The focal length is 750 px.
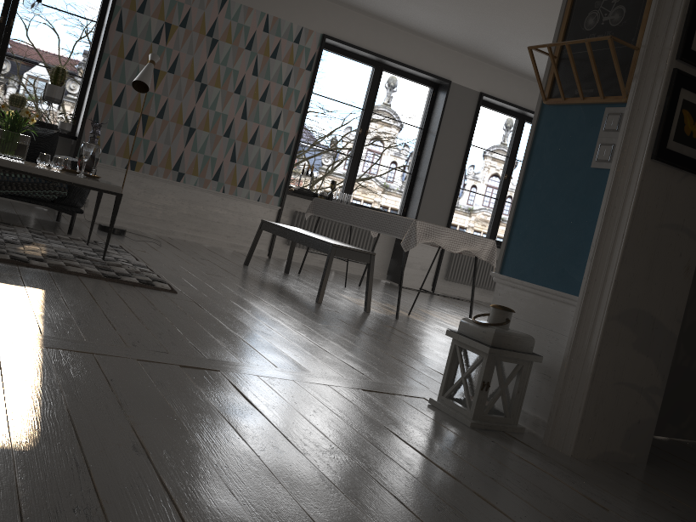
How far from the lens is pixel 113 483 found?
1.65 meters

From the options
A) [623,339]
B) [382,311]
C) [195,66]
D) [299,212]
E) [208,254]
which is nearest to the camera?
[623,339]

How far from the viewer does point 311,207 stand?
7425 millimetres

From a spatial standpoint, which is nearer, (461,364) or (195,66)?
(461,364)

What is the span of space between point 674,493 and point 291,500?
5.46 ft

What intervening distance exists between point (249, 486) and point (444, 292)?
8387 mm

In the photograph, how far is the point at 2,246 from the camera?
431 centimetres

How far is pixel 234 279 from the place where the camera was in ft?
19.0

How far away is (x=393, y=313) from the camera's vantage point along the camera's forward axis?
20.5 ft

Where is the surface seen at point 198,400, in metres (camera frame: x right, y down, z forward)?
(-0.48, 0.44, 2.41)

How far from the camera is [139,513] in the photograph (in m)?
1.54

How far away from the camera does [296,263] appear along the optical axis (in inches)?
342

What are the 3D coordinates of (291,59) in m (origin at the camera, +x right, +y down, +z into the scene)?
(-0.63, -2.26, 8.28)

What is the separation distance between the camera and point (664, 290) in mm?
3041

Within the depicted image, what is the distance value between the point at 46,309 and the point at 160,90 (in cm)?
503

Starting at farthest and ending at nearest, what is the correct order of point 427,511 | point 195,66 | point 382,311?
1. point 195,66
2. point 382,311
3. point 427,511

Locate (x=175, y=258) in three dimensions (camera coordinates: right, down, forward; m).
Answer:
(-1.43, -0.03, 6.20)

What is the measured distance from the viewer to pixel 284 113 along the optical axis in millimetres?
8346

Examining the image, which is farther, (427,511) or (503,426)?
(503,426)

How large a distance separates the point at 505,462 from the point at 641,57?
5.38 ft

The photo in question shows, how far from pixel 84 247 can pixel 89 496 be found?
3.95 meters

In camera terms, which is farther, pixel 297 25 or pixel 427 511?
pixel 297 25

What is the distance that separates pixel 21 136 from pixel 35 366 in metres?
2.89
